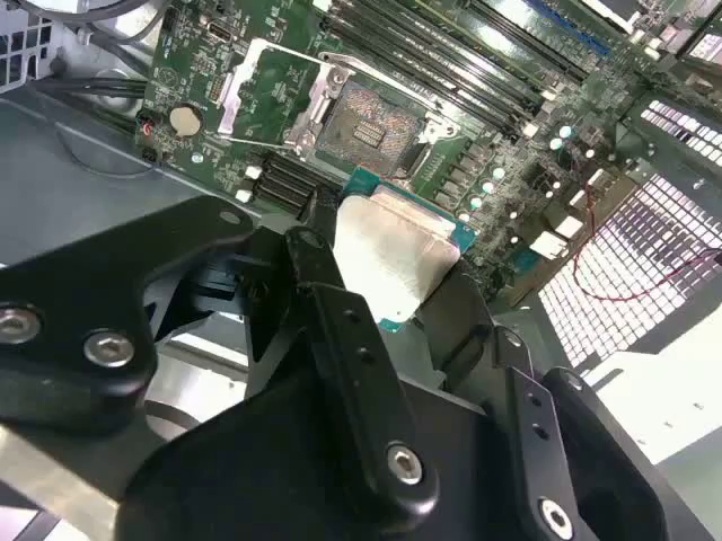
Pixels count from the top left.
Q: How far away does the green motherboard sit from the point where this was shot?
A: 11.6 inches
